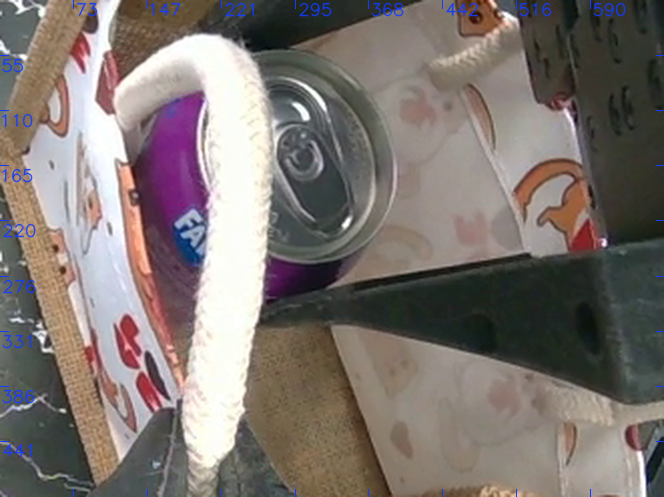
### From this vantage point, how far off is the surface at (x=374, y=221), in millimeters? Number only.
201

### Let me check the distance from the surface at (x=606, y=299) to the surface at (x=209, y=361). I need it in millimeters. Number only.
55

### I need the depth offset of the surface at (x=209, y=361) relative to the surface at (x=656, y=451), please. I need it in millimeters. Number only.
-359

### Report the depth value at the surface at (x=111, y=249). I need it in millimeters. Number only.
194

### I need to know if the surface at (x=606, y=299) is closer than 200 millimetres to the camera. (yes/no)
Yes.

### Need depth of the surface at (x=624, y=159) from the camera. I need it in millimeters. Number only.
126

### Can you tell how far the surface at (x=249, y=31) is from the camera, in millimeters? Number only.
199

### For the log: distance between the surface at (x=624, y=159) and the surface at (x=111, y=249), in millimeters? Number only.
121

